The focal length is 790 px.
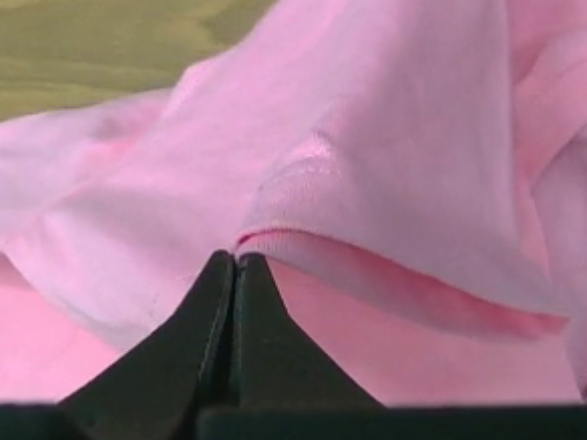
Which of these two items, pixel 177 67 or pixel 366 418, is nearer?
pixel 366 418

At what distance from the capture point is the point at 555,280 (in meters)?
0.260

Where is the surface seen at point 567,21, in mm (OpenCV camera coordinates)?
(91, -66, 260)

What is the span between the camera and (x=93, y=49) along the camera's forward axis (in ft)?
1.186

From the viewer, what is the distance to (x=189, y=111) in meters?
0.294

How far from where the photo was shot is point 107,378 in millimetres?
90

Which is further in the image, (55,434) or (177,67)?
(177,67)

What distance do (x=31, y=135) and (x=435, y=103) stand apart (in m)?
0.215

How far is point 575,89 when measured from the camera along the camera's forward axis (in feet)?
0.826

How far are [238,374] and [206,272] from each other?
0.047 meters

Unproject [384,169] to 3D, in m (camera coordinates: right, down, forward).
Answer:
(0.024, -0.014, 0.210)

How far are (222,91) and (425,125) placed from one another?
90 millimetres

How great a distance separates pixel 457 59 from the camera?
234 millimetres

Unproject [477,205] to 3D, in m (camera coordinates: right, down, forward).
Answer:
(0.054, -0.004, 0.234)

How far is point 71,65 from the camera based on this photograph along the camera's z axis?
36.6 cm

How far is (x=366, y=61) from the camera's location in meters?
0.220

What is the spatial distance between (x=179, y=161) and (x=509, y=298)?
0.126m

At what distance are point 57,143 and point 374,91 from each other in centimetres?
19.0

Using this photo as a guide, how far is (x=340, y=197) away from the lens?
0.622 ft
